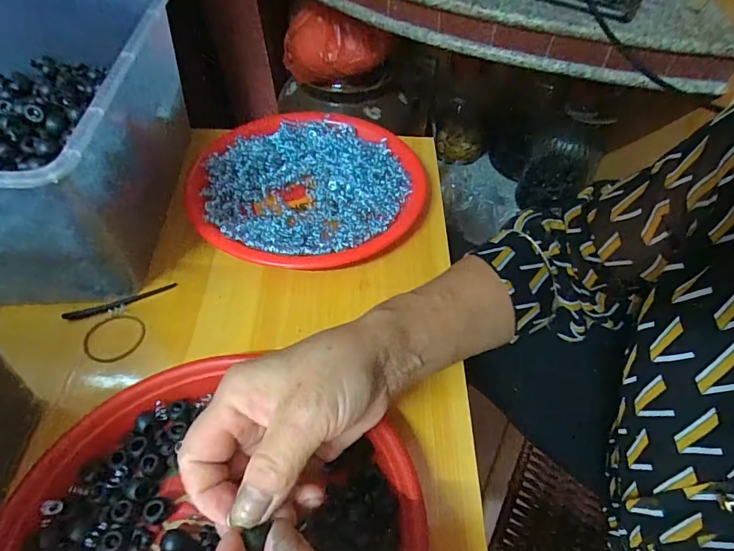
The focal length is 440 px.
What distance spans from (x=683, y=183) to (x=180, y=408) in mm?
351

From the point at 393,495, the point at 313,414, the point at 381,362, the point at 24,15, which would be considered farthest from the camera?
the point at 24,15

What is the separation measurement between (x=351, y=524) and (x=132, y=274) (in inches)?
10.32

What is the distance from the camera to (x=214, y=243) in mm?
406

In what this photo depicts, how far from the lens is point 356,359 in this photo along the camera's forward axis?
0.708 feet

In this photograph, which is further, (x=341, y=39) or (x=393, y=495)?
(x=341, y=39)

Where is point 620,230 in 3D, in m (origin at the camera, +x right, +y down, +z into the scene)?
(0.166, -0.029, 0.272)

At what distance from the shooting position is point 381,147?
1.619ft

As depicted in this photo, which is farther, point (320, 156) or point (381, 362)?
point (320, 156)

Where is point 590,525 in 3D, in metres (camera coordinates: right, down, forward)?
(0.235, 0.263, 0.422)

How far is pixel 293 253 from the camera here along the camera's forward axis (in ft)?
1.30

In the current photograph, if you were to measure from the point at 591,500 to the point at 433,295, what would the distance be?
0.34 meters

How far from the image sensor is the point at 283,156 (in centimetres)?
48.4

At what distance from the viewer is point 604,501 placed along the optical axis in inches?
17.10

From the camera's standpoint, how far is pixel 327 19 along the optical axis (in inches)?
33.00

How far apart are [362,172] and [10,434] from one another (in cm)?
34.6

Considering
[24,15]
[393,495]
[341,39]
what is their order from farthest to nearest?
[341,39] → [24,15] → [393,495]

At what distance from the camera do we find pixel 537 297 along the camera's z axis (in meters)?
0.32

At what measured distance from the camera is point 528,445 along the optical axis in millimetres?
463

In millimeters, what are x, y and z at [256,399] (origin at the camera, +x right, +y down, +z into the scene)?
(-51, 60, 213)

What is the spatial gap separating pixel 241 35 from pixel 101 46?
0.54 m

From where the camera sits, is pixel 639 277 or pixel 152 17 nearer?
pixel 639 277

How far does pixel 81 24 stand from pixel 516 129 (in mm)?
1017
